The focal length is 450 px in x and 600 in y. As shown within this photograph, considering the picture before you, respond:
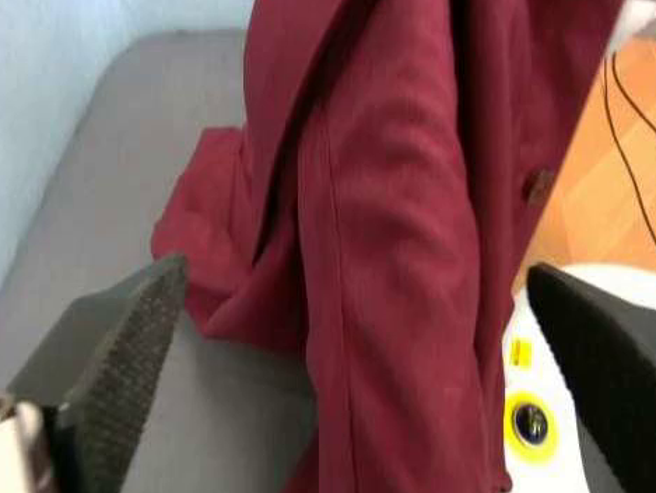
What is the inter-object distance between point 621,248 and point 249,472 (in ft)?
3.537

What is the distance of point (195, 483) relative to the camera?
431 millimetres

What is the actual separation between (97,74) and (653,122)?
149.0 cm

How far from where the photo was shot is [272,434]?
0.453 m

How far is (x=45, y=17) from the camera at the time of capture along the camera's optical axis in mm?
584

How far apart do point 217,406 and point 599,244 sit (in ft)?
3.404

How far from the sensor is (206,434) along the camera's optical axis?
45.4cm

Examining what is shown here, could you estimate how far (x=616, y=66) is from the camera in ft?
4.765

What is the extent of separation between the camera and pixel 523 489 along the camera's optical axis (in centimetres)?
60.3

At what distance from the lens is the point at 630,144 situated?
1.307 metres

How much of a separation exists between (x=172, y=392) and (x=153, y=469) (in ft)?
0.206

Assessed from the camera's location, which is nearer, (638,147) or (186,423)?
(186,423)

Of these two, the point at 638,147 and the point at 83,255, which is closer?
the point at 83,255

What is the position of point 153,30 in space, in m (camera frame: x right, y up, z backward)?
(-0.294, 0.271, -0.767)

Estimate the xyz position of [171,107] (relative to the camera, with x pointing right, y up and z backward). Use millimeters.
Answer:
(-232, 154, -673)

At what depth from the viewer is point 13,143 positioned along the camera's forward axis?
1.774ft

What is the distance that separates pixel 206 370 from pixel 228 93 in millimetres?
330

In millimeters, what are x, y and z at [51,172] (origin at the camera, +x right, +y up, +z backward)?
(-376, 74, -607)

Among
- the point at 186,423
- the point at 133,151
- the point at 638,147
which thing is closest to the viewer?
the point at 186,423

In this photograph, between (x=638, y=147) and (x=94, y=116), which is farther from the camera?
(x=638, y=147)

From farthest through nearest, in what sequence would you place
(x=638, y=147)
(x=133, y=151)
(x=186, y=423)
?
(x=638, y=147), (x=133, y=151), (x=186, y=423)

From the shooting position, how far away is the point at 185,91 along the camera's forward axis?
2.253 ft

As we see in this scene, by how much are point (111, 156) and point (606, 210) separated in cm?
115.7
